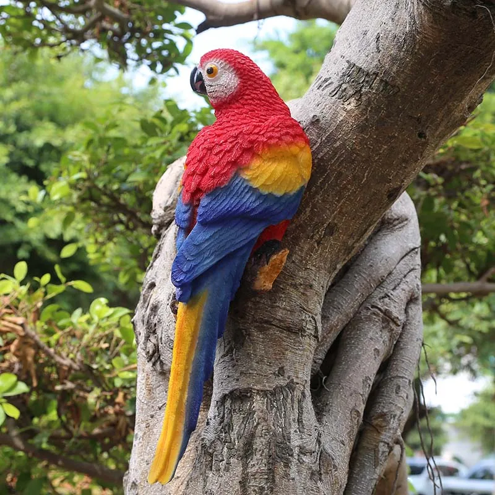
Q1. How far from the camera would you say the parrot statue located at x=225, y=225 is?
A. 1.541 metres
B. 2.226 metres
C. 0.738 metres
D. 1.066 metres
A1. C

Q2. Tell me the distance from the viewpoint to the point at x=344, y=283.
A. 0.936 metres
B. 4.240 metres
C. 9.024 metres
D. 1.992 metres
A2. A

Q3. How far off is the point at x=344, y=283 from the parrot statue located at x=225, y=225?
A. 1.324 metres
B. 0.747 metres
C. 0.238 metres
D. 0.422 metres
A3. C

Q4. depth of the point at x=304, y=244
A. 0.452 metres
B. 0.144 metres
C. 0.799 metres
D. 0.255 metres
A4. C

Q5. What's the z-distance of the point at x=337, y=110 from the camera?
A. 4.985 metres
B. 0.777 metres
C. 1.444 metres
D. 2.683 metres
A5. B

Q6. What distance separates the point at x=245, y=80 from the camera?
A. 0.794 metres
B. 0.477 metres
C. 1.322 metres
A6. A

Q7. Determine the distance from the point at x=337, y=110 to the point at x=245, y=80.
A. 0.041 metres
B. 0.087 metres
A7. B

